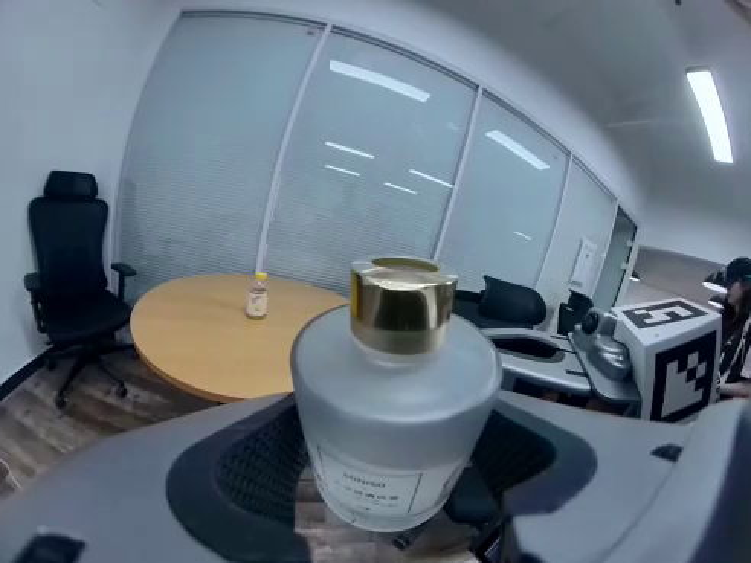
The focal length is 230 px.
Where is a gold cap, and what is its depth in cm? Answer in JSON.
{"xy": [402, 304], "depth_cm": 4.9}
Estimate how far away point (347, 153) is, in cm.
124.1
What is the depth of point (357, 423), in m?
0.047
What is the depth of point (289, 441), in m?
0.069
